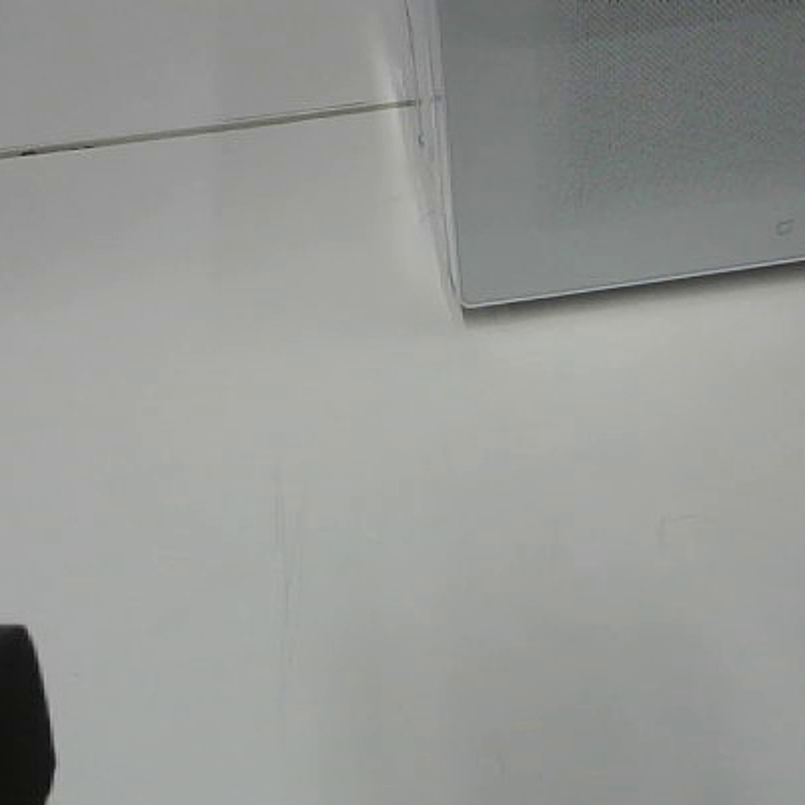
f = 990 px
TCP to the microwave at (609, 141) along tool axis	38.0 cm.
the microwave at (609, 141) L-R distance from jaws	Right: 8.3 cm.
